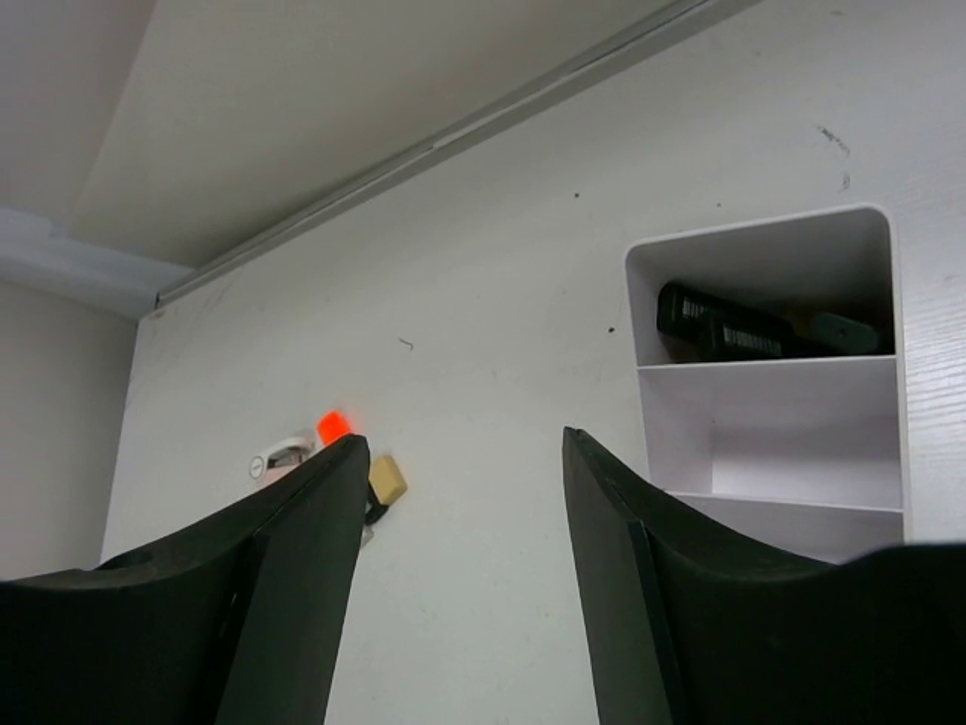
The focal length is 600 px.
(1) Should you shift left or right to be lined up with the beige eraser?
Solution: left
(2) Estimate the distance from the fingertips to the white container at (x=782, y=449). Round it.
Solution: approx. 9 in
(3) The beige eraser: still ahead of the fingertips after they advance 9 in in the direction they face? Yes or no?
Solution: no
